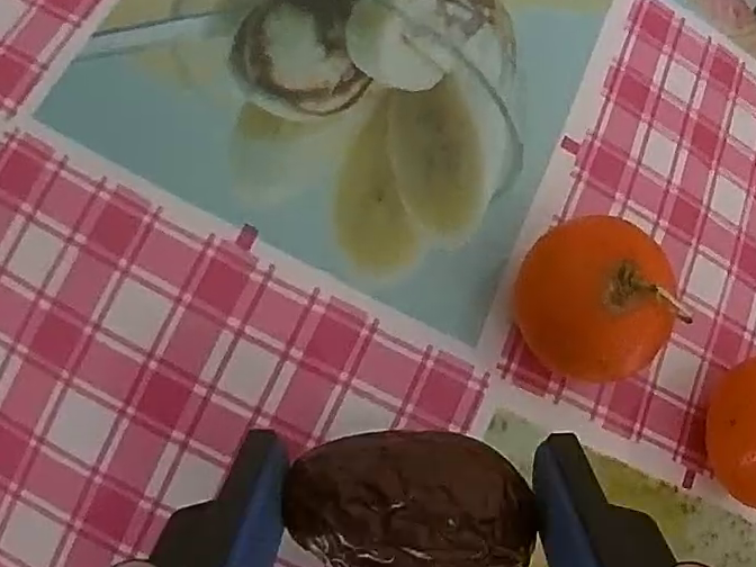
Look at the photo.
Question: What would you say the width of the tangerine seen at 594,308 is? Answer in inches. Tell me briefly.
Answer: Roughly 1.4 in.

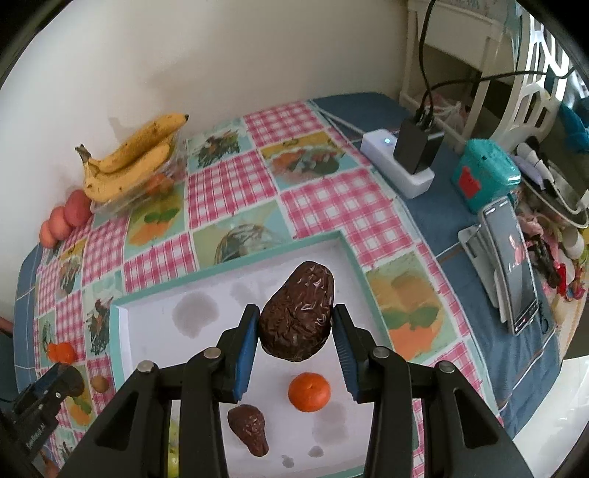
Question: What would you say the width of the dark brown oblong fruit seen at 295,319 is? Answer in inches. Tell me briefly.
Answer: Roughly 1.3 in.

